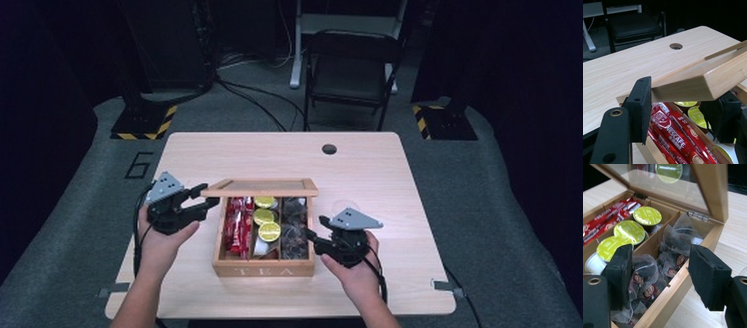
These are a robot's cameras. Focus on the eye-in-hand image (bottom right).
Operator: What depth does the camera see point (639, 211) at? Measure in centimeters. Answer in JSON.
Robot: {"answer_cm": 27}
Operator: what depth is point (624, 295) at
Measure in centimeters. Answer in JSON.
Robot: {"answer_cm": 7}
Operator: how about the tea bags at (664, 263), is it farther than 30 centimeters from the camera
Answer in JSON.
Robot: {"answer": false}
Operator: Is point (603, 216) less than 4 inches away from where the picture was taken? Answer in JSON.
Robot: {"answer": false}
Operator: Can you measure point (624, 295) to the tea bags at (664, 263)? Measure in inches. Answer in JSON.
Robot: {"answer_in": 7}
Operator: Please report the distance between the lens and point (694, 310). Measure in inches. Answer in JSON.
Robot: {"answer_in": 9}
